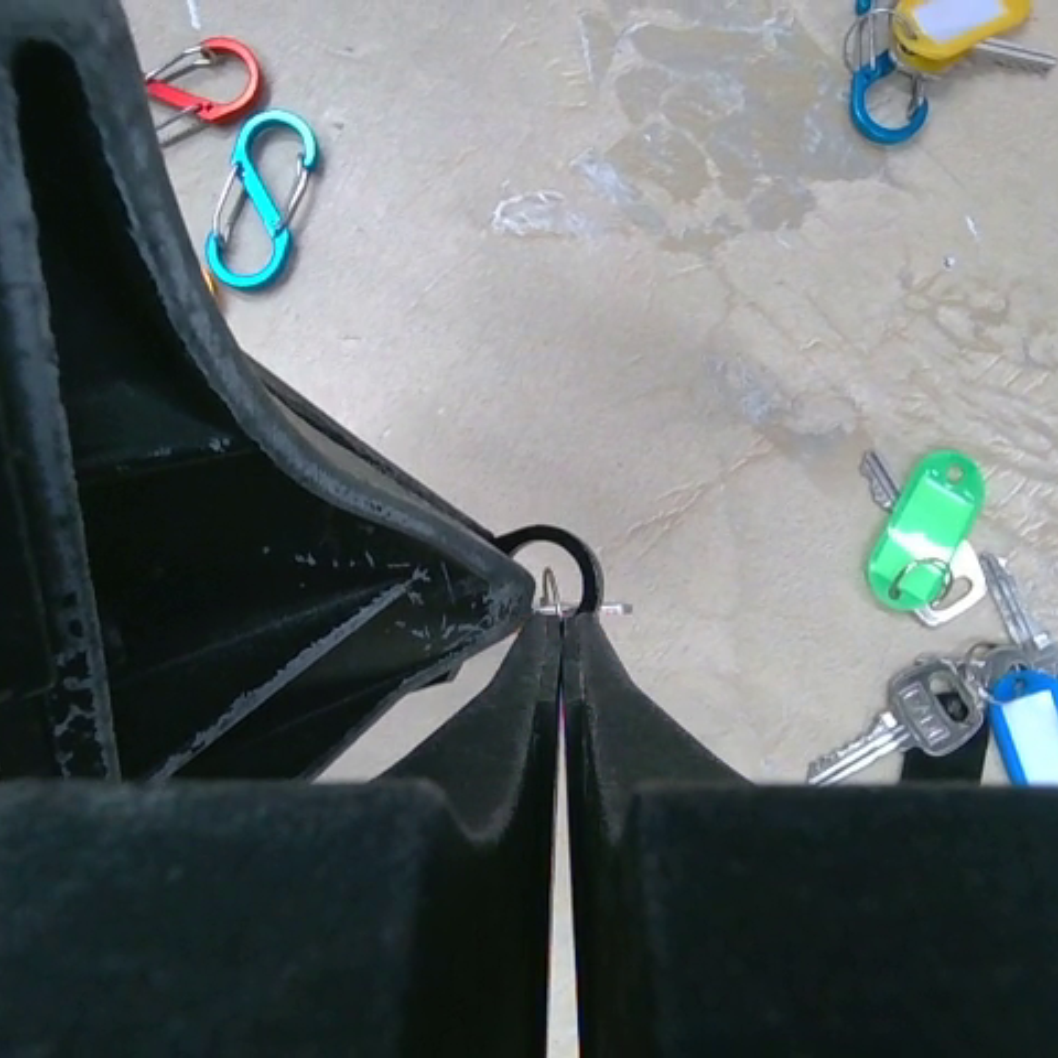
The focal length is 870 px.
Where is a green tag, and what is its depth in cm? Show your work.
Position in the image: (937, 508)
Opposite edges: (892, 606), (963, 457)
Apparent span = sqrt((963 - 892)^2 + (606 - 457)^2) = 165 px
Physical span: about 4.8 cm
Distance from the camera = focal length * physical span / apparent span = 870 * 4.8 / 165 = 25.3 cm
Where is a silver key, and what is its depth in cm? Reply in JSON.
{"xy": [918, 721], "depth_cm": 24.4}
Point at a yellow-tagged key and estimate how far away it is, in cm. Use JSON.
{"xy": [953, 34], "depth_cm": 24.1}
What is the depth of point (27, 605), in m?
0.062
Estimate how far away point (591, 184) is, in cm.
24.9
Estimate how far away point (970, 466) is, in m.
0.247
